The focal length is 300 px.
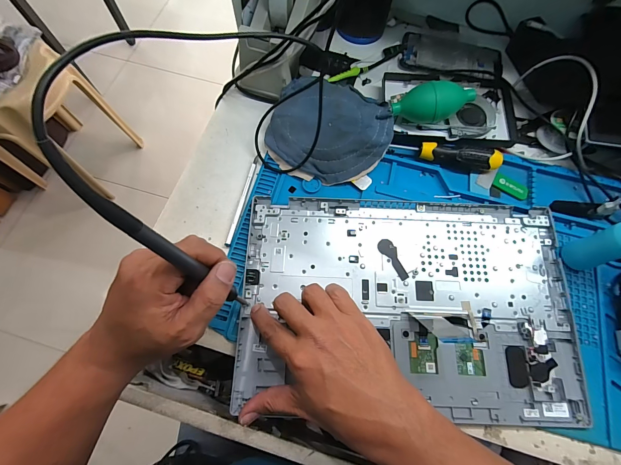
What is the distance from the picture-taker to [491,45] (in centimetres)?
49.9

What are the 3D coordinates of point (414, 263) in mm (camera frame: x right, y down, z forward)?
(122, 36, 355)

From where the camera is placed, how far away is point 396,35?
497 mm

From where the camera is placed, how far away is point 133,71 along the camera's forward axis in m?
1.461

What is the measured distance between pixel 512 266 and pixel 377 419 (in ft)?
0.812

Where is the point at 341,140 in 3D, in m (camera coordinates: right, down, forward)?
(0.040, -0.121, 0.398)

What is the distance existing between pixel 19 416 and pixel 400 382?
0.307 meters

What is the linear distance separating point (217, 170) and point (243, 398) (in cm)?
27.5

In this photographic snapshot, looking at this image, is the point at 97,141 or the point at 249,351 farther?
the point at 97,141

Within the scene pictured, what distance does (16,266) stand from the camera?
3.740 ft

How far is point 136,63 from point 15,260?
103.0 cm

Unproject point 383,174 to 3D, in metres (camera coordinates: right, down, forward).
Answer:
(0.097, -0.078, 0.403)

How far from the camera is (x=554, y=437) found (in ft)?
1.013

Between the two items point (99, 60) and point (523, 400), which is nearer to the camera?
point (523, 400)

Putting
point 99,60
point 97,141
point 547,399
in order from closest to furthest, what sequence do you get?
point 547,399
point 97,141
point 99,60

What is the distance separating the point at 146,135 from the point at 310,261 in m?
1.244

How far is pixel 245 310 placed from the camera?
13.10 inches

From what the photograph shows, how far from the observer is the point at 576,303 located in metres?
0.356

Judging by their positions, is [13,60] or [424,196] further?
[13,60]

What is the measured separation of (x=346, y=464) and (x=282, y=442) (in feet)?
0.227

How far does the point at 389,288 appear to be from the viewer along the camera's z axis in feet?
1.131

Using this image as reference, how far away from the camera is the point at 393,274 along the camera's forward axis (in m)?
0.350

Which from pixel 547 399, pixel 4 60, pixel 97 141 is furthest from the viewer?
pixel 97 141
